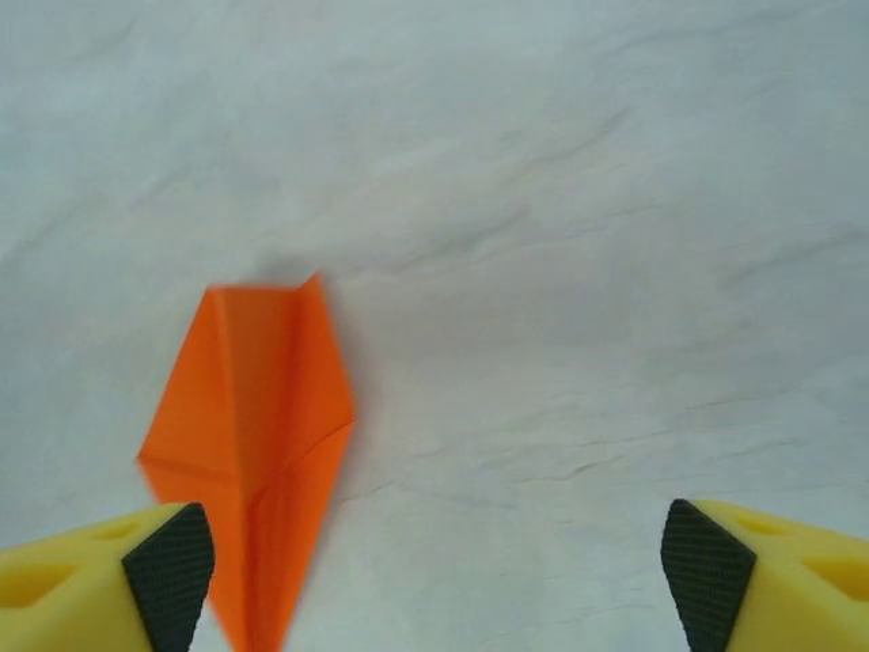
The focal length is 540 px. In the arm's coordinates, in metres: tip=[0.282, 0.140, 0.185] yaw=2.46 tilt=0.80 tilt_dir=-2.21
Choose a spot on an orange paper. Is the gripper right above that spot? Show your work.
Orange paper: at (249, 435)
Where the gripper would land: (454, 522)
Offset right in the image ≈ -0.103 m
Offset up in the image ≈ 0.043 m
Image right, in the arm's axes = (cos(yaw), sin(yaw)) = (cos(2.46), sin(2.46)) = (-0.777, 0.630)
Image up, in the arm's axes = (-sin(yaw), cos(yaw)) = (-0.630, -0.777)
Move = offset right · image right + offset up · image up = -0.103 · (-0.777, 0.630) + 0.043 · (-0.630, -0.777) = (0.053, -0.098) m
Target = tip + move = (0.282, 0.140) + (0.053, -0.098) = (0.335, 0.042) m
Length of the move = √(0.053² + (-0.098)²) = 0.111 m
Lined up (within 0.02 m)? 0.111 ≥ 0.02, so no
